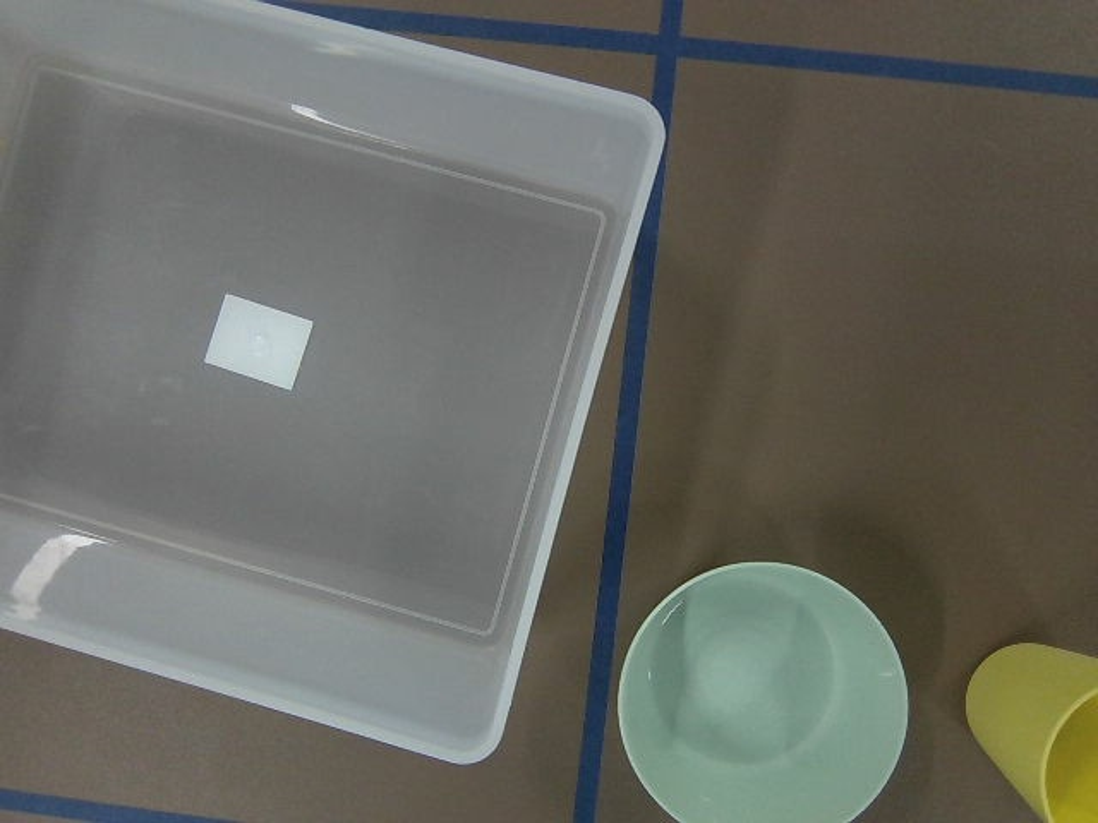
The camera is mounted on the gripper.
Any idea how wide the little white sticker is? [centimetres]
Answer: 4.5cm or so.
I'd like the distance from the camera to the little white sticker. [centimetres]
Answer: Depth: 38.4cm.
